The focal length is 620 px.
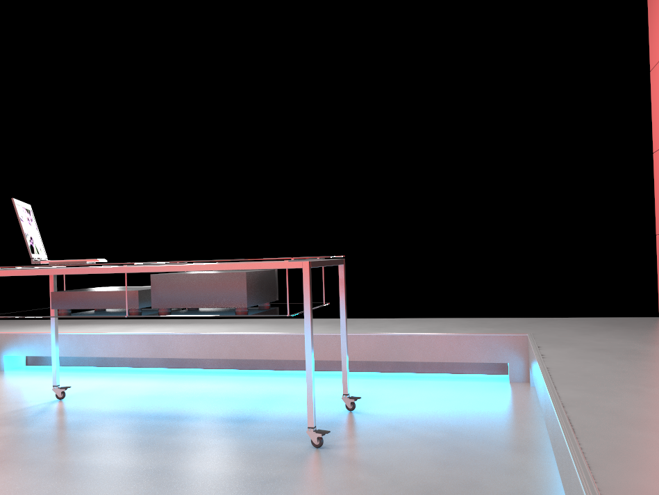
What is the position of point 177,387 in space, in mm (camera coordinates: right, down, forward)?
(-829, 763, 3351)

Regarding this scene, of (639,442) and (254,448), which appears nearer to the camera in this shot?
(639,442)

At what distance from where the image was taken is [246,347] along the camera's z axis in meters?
3.61

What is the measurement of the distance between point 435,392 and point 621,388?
1.21 metres

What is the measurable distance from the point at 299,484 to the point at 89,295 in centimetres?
132

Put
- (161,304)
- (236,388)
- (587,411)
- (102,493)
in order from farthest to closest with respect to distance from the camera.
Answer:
1. (236,388)
2. (161,304)
3. (102,493)
4. (587,411)

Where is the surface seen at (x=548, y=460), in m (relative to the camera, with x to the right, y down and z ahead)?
(0.72, 0.70, 2.01)

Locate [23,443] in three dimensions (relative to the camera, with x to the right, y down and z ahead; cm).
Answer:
(-119, 76, 240)

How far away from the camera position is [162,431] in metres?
2.50

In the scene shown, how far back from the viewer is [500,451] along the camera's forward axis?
6.95 ft

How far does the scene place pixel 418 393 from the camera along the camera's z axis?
3.04 m

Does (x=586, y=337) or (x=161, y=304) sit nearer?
(x=161, y=304)

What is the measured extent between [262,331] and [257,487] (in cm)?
183

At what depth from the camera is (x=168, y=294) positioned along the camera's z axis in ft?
8.36

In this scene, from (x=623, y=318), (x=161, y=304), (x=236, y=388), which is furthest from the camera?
(x=623, y=318)

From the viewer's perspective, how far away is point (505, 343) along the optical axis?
10.6ft

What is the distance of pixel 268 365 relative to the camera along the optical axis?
378 centimetres

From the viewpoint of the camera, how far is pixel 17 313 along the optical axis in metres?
2.75

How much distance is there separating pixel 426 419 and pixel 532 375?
0.64 metres

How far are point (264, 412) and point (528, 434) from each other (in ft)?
3.70

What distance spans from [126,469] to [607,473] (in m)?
1.52

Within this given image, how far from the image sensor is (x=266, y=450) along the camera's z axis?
2208mm

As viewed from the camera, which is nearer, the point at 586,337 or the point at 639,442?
the point at 639,442
